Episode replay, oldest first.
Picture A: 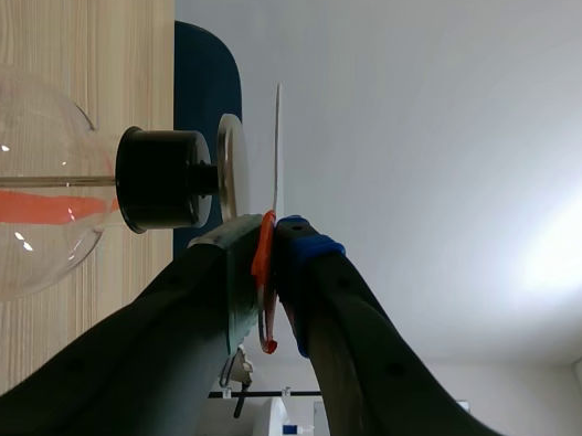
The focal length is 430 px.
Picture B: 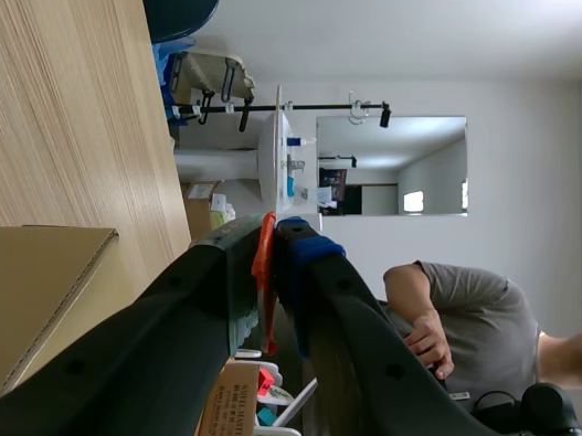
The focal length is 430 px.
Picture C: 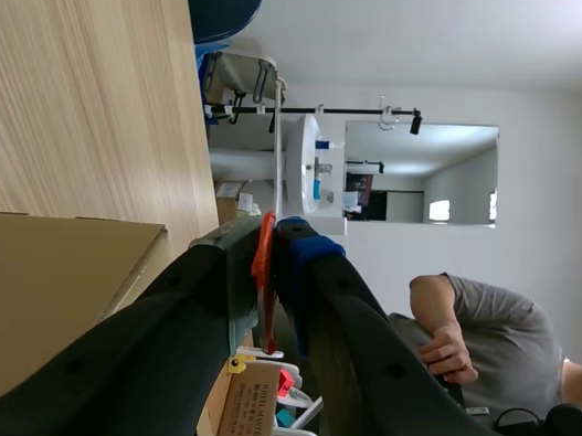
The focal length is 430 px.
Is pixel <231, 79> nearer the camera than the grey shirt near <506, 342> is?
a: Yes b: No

b

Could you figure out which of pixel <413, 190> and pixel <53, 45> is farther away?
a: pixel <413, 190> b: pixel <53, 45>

a

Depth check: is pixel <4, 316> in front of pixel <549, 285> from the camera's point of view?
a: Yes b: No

a

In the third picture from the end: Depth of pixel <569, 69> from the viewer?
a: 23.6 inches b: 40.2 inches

b

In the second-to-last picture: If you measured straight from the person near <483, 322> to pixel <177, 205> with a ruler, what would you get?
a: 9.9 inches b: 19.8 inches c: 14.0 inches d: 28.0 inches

d

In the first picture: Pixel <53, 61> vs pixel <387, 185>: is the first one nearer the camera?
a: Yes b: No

a

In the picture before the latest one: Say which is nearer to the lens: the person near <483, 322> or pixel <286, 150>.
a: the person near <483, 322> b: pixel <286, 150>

a

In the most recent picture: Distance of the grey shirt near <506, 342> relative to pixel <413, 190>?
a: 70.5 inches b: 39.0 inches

a

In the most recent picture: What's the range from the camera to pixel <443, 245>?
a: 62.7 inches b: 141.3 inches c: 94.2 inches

c

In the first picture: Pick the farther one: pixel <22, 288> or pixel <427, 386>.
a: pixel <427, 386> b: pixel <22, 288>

b

